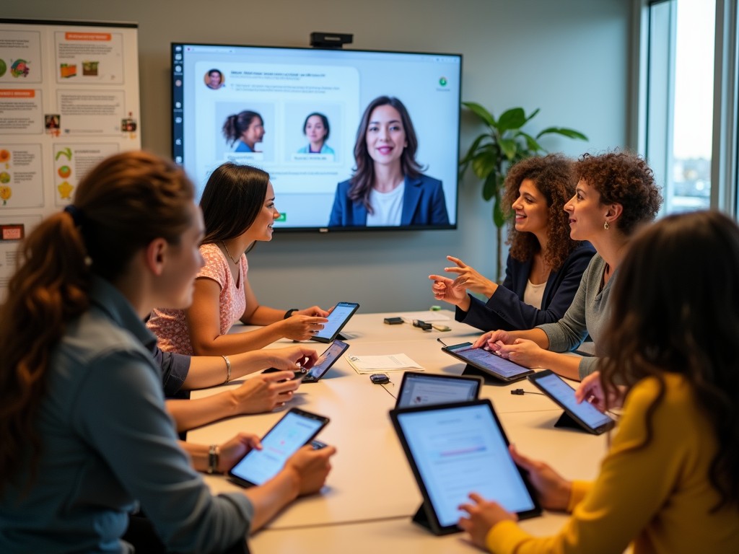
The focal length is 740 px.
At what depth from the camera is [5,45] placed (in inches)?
159

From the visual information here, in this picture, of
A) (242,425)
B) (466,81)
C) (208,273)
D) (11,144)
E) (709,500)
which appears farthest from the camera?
(466,81)

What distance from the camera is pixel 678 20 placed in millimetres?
4867

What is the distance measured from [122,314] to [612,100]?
4.70 m

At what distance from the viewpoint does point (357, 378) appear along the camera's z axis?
2.38 meters

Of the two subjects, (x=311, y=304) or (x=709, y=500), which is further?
(x=311, y=304)

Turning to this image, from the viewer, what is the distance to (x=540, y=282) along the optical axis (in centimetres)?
328

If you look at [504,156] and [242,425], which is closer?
[242,425]

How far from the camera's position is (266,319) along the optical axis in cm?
329

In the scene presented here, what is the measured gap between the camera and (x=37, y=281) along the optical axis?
117 cm

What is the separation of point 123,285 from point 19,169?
131 inches

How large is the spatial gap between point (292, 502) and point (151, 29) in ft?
11.8

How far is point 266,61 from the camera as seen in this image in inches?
173

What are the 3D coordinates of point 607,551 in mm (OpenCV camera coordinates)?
(357, 412, 1104)

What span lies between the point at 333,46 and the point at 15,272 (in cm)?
356

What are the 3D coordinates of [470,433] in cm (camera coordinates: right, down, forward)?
(18, 28, 134)

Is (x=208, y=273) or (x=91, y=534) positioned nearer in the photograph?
(x=91, y=534)

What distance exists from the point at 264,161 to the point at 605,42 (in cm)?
255

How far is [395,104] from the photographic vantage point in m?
4.61

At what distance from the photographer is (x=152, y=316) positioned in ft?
8.38

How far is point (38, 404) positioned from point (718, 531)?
1.04 metres

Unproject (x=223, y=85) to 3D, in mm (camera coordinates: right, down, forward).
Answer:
(-860, -1128, 4328)

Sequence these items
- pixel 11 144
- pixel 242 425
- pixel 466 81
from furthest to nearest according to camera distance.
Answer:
pixel 466 81 → pixel 11 144 → pixel 242 425
